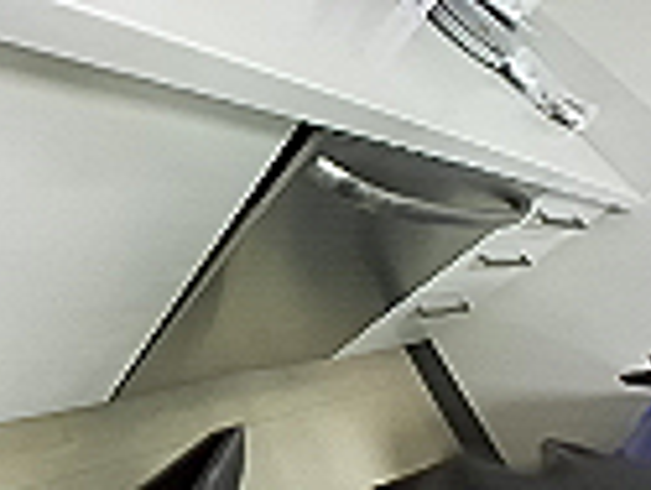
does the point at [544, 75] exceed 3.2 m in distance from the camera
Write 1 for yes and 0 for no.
0

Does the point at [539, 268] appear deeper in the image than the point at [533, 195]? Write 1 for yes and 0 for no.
1

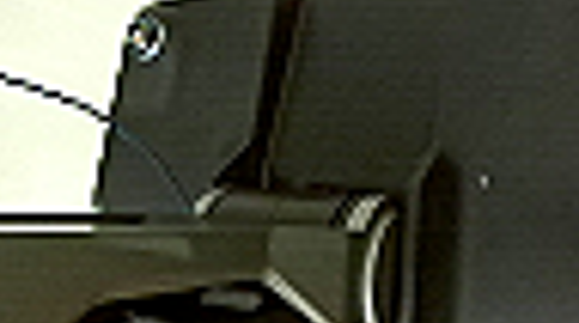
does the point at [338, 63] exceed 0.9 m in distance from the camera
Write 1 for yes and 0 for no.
0

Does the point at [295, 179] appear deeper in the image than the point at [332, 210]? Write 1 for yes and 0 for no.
1

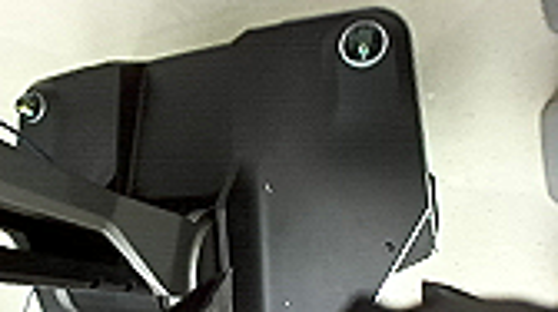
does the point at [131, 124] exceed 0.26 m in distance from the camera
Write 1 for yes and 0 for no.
1

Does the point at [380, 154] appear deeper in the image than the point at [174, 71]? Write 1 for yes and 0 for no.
0

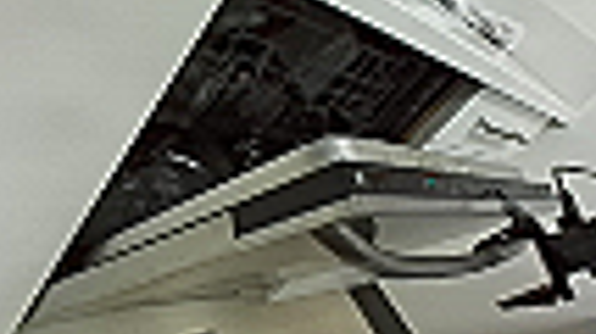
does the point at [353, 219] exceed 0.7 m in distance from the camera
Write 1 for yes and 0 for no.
0

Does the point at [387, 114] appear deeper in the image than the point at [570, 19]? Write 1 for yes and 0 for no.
0

